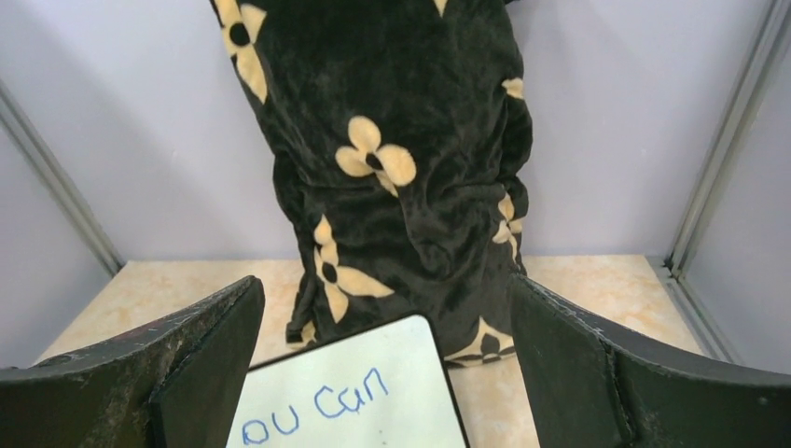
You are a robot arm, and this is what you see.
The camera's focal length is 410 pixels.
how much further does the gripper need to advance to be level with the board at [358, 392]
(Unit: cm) 6.5 cm forward.
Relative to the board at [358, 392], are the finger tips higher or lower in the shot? The finger tips are higher in the shot.
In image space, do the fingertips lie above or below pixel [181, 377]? The fingertips appear above pixel [181, 377] in the picture.
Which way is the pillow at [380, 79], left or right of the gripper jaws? From what I can see, left.
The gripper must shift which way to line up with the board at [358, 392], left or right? Left, that's it.
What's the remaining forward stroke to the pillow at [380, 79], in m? 0.321 m.
